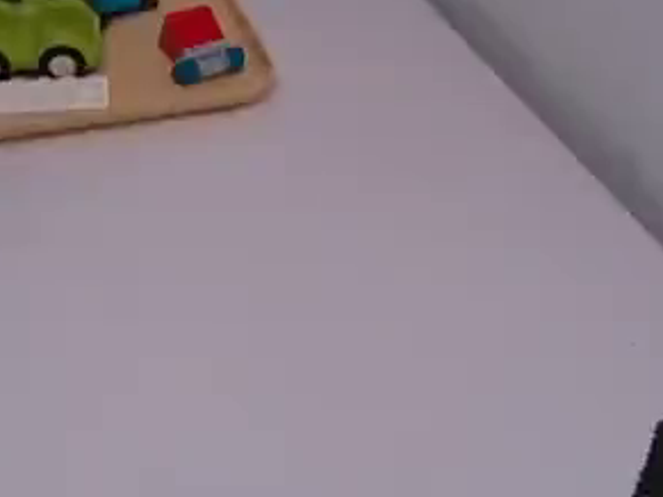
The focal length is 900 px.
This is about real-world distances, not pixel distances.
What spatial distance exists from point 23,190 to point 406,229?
0.21 meters

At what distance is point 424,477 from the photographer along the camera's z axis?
0.40 m

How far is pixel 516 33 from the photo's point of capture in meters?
0.63

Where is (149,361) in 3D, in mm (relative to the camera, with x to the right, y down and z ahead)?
(-85, 52, 415)

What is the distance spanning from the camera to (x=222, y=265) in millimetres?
463

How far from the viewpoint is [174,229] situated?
47.6 cm

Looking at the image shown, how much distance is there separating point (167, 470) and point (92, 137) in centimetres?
22.5

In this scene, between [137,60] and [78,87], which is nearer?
[78,87]

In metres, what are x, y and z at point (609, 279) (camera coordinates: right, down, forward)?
(0.143, 0.015, 0.493)

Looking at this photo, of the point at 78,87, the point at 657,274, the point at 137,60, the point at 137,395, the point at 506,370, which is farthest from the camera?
the point at 137,60

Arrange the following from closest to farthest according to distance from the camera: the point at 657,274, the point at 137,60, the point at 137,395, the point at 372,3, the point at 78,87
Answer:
the point at 137,395 < the point at 657,274 < the point at 78,87 < the point at 137,60 < the point at 372,3

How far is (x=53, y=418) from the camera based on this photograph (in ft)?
1.27

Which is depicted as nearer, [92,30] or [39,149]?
[39,149]

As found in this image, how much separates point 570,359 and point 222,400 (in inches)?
6.64

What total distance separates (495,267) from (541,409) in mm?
87

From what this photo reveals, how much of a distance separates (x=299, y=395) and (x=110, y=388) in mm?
85

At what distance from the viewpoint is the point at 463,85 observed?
23.81 inches

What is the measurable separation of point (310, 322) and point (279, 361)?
0.096 feet

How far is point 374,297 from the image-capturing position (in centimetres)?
46.2

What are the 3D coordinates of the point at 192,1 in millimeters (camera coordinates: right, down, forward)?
(-102, -181, 636)

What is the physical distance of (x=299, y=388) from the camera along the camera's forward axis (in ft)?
1.37

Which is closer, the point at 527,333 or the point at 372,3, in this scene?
the point at 527,333

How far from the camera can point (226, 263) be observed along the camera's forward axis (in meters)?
0.47
